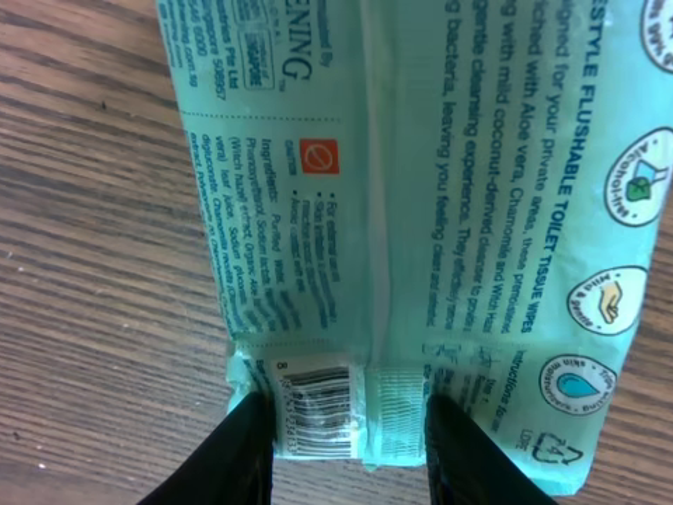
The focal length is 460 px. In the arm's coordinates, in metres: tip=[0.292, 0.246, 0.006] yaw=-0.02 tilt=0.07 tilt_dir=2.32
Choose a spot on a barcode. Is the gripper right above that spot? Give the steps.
Barcode: pixel (317, 390)
Where the gripper would land: (360, 417)
Error right in the picture: about -0.008 m
Error up in the picture: about 0.009 m
Picture right, in the arm's axes = (cos(yaw), sin(yaw)) = (cos(-0.02), sin(-0.02)) = (1.000, -0.020)
Picture up, in the arm's axes = (-sin(yaw), cos(yaw)) = (0.020, 1.000)
Move = error right * picture right + error up * picture up = -0.008 * (1.000, -0.020) + 0.009 * (0.020, 1.000) = (-0.008, 0.009) m
Goal = tip + move = (0.292, 0.246) + (-0.008, 0.009) = (0.284, 0.255) m
Distance to move = sqrt((-0.008)^2 + 0.009^2) = 0.012 m
Lined up (within 0.02 m)? 0.012 < 0.02, so yes
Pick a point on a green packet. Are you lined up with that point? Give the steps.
Green packet: pixel (436, 140)
Where the gripper would land: (360, 417)
Error right in the picture: about 0.011 m
Error up in the picture: about 0.058 m
Picture right, in the arm's axes = (cos(yaw), sin(yaw)) = (cos(-0.02), sin(-0.02)) = (1.000, -0.020)
Picture up, in the arm's axes = (-sin(yaw), cos(yaw)) = (0.020, 1.000)
Move = error right * picture right + error up * picture up = 0.011 * (1.000, -0.020) + 0.058 * (0.020, 1.000) = (0.012, 0.058) m
Goal = tip + move = (0.292, 0.246) + (0.012, 0.058) = (0.304, 0.304) m
Distance to move = sqrt(0.012^2 + 0.058^2) = 0.059 m
Lined up (within 0.02 m)? 0.059 >= 0.02, so no
